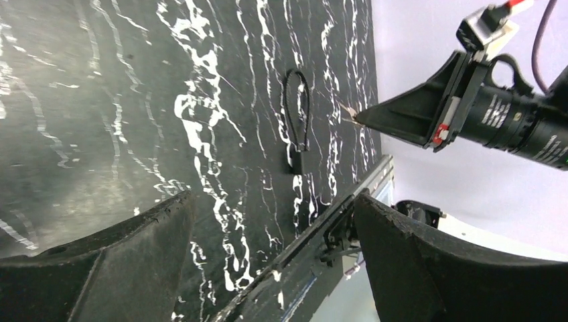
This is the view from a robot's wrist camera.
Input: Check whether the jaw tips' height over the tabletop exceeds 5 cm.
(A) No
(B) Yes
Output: (B) Yes
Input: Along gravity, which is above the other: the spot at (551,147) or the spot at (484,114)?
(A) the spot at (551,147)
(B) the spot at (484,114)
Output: (A) the spot at (551,147)
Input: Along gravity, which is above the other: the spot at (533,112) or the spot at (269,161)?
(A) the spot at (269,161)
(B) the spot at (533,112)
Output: (B) the spot at (533,112)
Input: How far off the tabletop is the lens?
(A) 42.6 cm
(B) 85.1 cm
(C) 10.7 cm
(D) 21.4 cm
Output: (D) 21.4 cm
